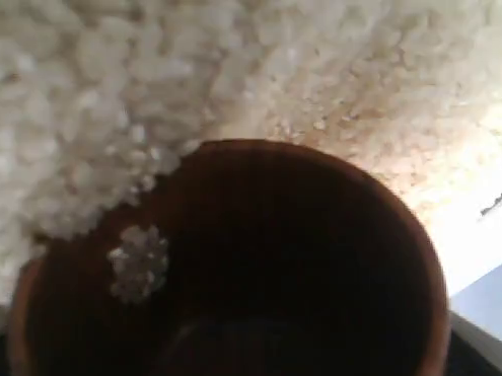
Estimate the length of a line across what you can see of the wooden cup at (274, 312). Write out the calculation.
Real size ≈ 7.4 cm
Opposite edges: (10, 312), (447, 312)
Size in pixels = 447 − 10 = 437 px
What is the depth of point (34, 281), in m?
0.092
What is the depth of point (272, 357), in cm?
13.2
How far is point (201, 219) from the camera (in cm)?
11.4
